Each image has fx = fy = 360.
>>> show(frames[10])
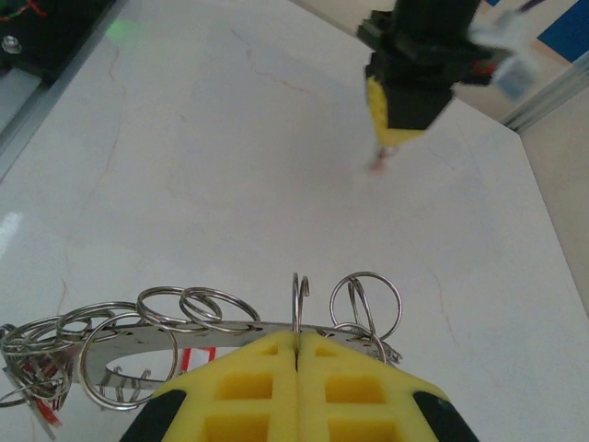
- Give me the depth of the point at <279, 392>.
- around 6.4 cm
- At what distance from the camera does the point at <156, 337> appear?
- around 12.4 cm
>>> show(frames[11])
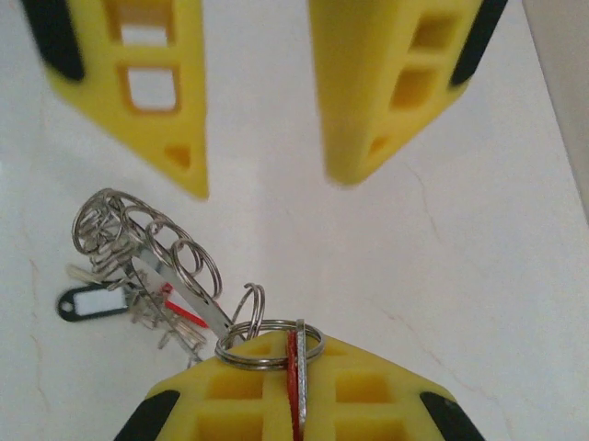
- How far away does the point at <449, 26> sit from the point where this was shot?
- around 7.7 cm
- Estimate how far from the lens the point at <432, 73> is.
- around 8.4 cm
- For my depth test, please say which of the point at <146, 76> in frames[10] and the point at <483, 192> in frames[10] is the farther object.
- the point at <483, 192> in frames[10]
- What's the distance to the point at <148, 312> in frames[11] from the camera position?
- around 25.3 cm
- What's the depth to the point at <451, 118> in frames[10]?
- around 61.9 cm
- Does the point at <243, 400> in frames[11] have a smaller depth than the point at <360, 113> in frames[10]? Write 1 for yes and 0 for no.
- 1
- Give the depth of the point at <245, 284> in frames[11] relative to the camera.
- around 28.6 cm
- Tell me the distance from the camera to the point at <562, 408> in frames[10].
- around 40.1 cm
